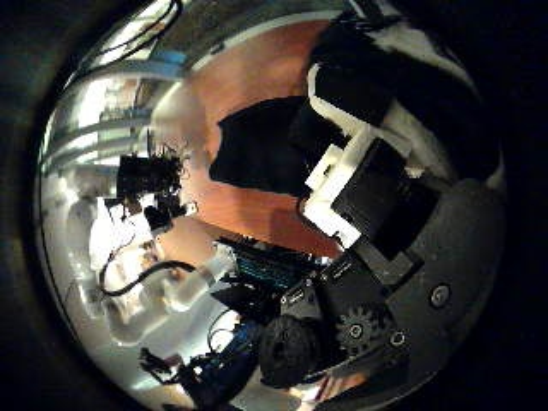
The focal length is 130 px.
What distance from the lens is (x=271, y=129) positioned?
239 mm

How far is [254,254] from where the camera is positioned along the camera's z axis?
0.483 metres

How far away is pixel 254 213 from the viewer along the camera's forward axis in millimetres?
348

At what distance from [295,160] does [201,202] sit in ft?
1.300

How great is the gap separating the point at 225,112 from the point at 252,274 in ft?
2.020

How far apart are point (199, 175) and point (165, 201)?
186mm

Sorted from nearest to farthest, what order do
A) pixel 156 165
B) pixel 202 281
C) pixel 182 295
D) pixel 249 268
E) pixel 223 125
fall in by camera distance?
1. pixel 156 165
2. pixel 223 125
3. pixel 182 295
4. pixel 202 281
5. pixel 249 268

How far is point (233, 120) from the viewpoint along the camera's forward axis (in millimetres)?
251

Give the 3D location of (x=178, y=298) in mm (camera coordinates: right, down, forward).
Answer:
(-316, 338, 321)

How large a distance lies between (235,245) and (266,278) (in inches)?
7.51

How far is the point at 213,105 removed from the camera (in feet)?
1.024

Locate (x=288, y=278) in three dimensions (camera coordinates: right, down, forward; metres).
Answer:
(0.071, 0.279, 0.429)

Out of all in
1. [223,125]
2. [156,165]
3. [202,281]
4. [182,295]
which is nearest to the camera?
[156,165]

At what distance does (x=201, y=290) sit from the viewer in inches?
15.40

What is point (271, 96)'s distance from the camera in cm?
23.5

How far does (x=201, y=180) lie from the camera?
0.426m

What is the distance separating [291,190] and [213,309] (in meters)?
0.819

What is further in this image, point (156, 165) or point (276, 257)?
point (276, 257)

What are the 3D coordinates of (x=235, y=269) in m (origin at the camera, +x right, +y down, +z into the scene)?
(-0.162, 0.322, 0.564)

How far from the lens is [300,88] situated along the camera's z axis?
0.662 feet

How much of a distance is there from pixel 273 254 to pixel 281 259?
0.141ft

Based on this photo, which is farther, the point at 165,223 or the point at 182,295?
the point at 182,295

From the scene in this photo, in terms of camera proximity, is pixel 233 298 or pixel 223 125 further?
pixel 233 298
